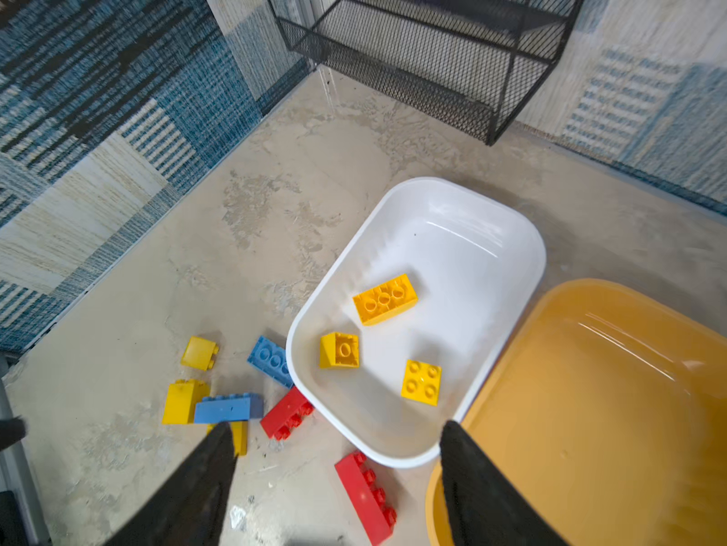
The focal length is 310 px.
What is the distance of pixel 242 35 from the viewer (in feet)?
1.564

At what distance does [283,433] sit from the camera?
0.983 feet

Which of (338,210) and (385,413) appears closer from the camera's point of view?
(385,413)

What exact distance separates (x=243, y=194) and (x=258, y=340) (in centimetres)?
22.3

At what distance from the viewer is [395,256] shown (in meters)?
0.379

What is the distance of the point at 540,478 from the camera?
27.9 cm

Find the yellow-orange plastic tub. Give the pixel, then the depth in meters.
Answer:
(614, 401), 0.293 meters

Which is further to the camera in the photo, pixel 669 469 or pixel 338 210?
pixel 338 210

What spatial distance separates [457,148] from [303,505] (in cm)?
43.5

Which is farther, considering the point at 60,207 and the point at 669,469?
the point at 60,207

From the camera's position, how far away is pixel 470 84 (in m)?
0.410

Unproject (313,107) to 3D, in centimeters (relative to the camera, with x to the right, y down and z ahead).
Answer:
(-8.6, -25.7, 50.4)

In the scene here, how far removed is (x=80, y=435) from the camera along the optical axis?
0.350 metres

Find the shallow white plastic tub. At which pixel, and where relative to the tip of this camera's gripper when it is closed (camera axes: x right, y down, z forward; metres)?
(472, 255), offset (0.131, -0.069, 0.268)

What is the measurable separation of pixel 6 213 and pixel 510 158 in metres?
0.665

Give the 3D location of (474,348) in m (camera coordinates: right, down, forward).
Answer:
(0.111, 0.071, 0.322)

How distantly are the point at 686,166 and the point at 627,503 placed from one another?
0.320 metres

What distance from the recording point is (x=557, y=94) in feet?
1.267

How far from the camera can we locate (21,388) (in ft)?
1.263
